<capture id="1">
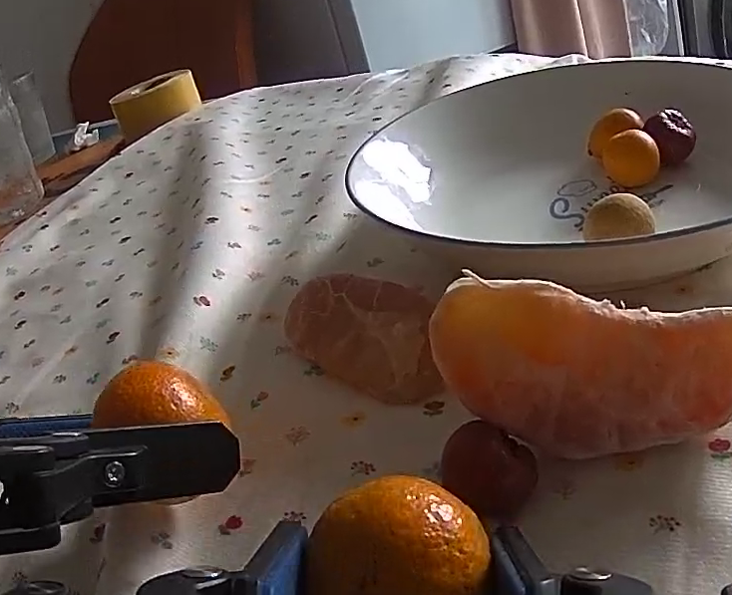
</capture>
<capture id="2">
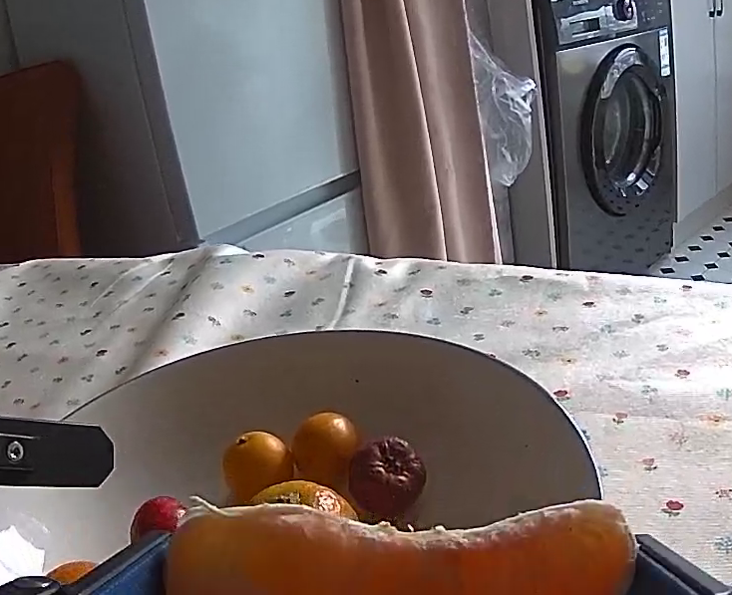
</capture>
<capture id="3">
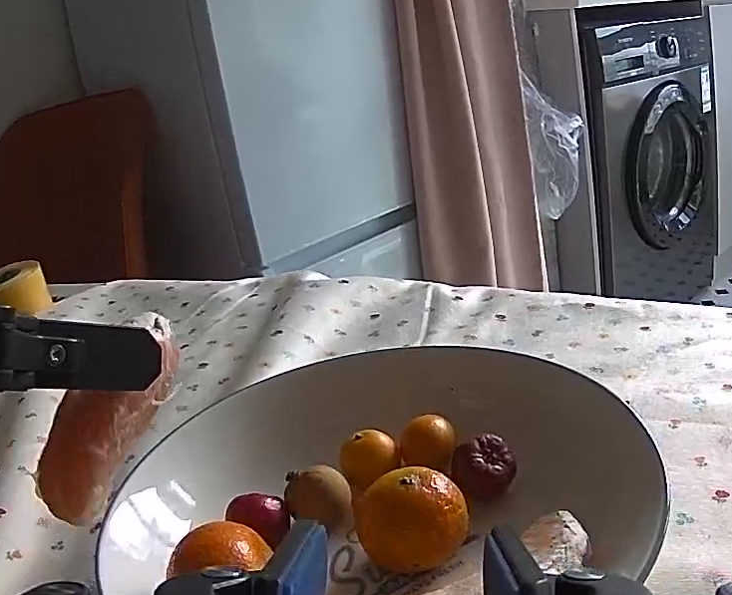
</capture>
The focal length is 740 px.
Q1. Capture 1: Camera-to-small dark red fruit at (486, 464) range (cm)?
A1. 18.0 centimetres

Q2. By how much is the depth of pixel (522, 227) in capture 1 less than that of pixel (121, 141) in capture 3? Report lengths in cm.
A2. 83.6 centimetres

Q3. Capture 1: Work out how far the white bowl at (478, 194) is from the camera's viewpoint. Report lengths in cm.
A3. 34.2 centimetres

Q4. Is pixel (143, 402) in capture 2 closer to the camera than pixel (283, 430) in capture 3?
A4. Yes

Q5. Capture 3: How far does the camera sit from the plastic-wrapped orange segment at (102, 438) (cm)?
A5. 20.1 centimetres

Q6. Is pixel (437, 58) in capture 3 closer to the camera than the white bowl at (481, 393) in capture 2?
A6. No

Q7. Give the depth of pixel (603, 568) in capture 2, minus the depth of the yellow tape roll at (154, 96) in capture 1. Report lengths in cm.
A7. -51.3 centimetres

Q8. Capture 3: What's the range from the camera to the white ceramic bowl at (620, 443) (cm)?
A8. 26.1 centimetres

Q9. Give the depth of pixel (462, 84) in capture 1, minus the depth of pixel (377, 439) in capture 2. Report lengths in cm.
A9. 22.6 centimetres

